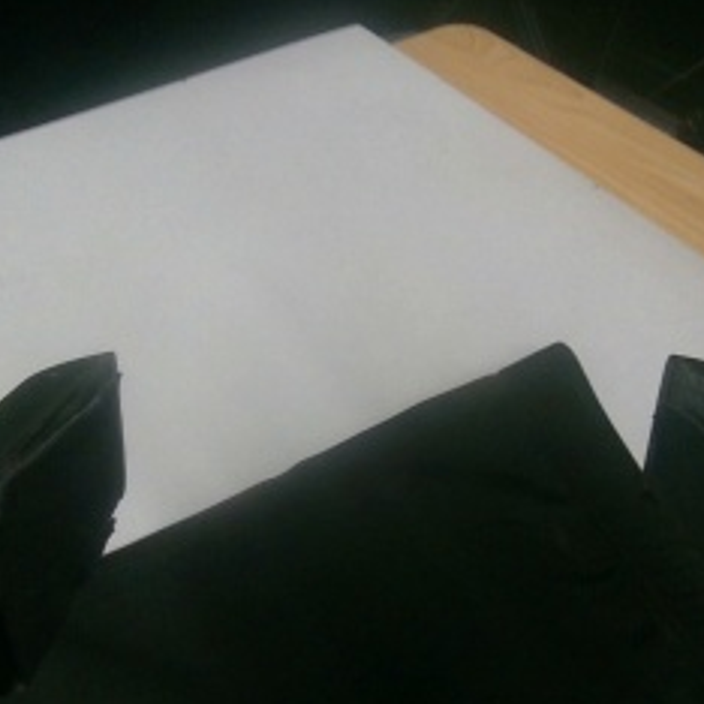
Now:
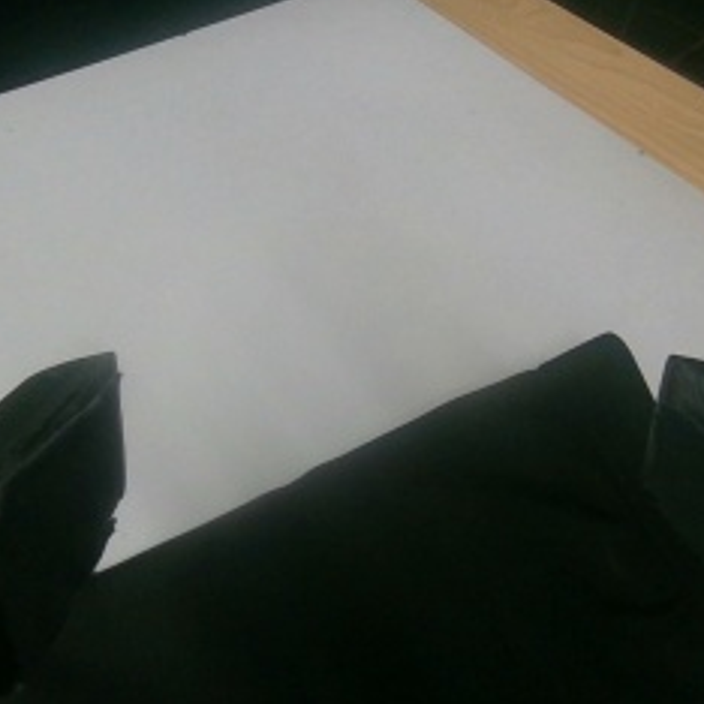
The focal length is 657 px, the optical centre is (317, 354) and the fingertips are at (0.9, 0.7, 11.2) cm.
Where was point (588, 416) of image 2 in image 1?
[540, 415]
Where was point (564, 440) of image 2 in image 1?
[519, 436]
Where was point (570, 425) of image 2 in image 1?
[524, 423]
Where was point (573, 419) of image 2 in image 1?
[527, 417]
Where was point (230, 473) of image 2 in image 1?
[223, 467]
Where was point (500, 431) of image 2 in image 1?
[464, 427]
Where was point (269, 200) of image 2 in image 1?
[261, 227]
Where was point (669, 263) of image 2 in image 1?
[617, 283]
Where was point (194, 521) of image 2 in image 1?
[190, 510]
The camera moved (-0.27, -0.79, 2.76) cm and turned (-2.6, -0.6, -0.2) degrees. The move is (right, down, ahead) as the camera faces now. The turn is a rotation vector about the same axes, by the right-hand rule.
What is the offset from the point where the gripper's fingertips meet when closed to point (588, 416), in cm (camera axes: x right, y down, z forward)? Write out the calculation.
In image 1: (540, 415)
Lens distortion: small
Without the rotation = (540, 415) rotated by (2.6, 0.6, 0.2) degrees = (547, 386)
Parallax in x = 547 − 588 = -41 px
Pixels from centre = 547 − 317 = 230 px
Depth = (focal length × move right − pixels from centre × move ahead) / parallax = (657 × (-0.27) − 230 × 2.76) / (-41) = (-177.39 − 634.8) / (-41) = -812.19 / (-41) = 19.8 cm
Right of the camera = (x − centre x) × depth / focal length = (588 − 317) × 19.8 / 657 = 8.2 cm
Down from the camera = (y − centre y) × depth / focal length = (416 − 354) × 19.8 / 657 = 1.9 cm
From the fingertips = (right, down, depth) − fingertips = (8.2, 1.9, 19.8) − (0.9, 0.7, 11.2) = (7.3, 1.2, 8.6) cm
Is that point where the fingertips would close? no
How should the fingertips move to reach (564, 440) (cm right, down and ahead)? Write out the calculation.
In image 1: (519, 436)
Lens distortion: small
Without the rotation = (519, 436) rotated by (2.6, 0.6, 0.2) degrees = (525, 407)
Parallax in x = 525 − 564 = -39 px
Pixels from centre = 525 − 317 = 208 px
Depth = (focal length × move right − pixels from centre × move ahead) / parallax = (657 × (-0.27) − 208 × 2.76) / (-39) = (-177.39 − 574.08) / (-39) = -751.47 / (-39) = 19.3 cm
Right of the camera = (x − centre x) × depth / focal length = (564 − 317) × 19.3 / 657 = 7.3 cm
Down from the camera = (y − centre y) × depth / focal length = (440 − 354) × 19.3 / 657 = 2.5 cm
From the fingertips = (right, down, depth) − fingertips = (7.3, 2.5, 19.3) − (0.9, 0.7, 11.2) = (6.4, 1.8, 8.1) cm
Is that point where the fingertips would close? no
